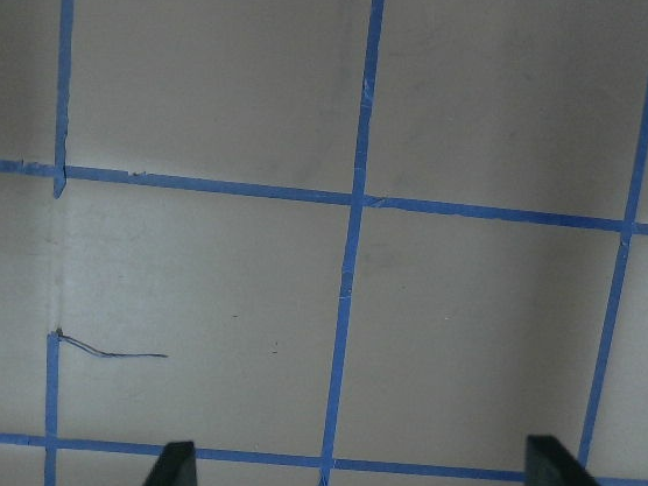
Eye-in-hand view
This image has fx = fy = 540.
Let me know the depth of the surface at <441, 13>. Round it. ~44 cm.
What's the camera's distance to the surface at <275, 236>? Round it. ~46 cm.
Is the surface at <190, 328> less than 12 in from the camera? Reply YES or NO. NO.
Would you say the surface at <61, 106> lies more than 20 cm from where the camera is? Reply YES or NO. YES.
